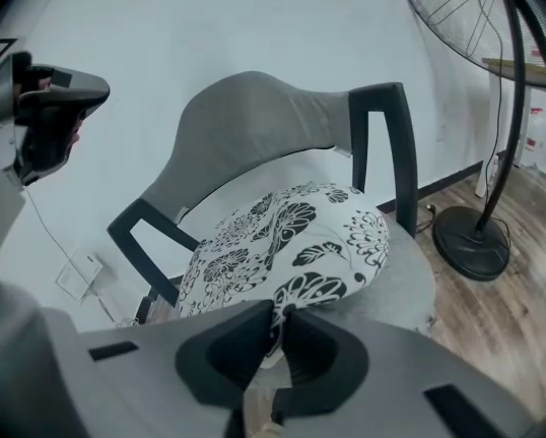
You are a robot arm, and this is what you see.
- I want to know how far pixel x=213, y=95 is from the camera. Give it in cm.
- Approximately 35.0 cm.
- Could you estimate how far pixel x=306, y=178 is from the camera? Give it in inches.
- 24.1 in.
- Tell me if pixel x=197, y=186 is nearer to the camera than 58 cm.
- yes
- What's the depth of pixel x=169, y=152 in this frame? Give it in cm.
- Pixel x=169, y=152 sits about 49.9 cm away.
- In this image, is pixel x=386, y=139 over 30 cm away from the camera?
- yes
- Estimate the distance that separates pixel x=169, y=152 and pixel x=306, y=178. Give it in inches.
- Close to 21.7 in.
